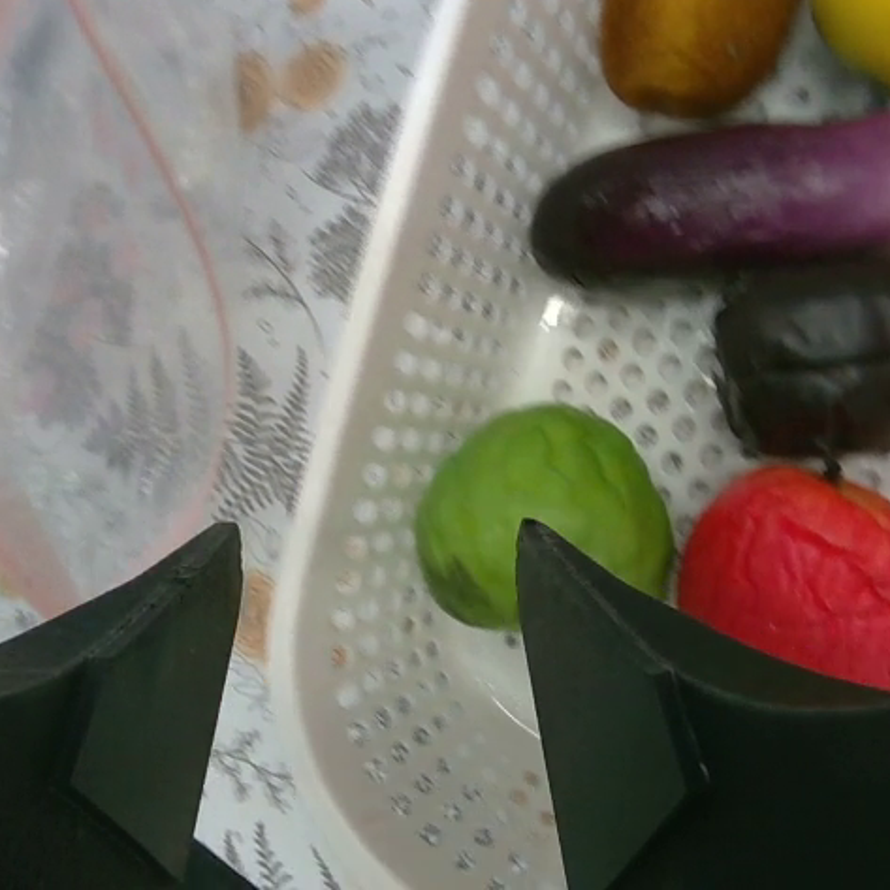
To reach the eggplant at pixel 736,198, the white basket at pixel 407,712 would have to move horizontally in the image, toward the right.
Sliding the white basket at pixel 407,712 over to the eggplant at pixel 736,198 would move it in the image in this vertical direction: up.
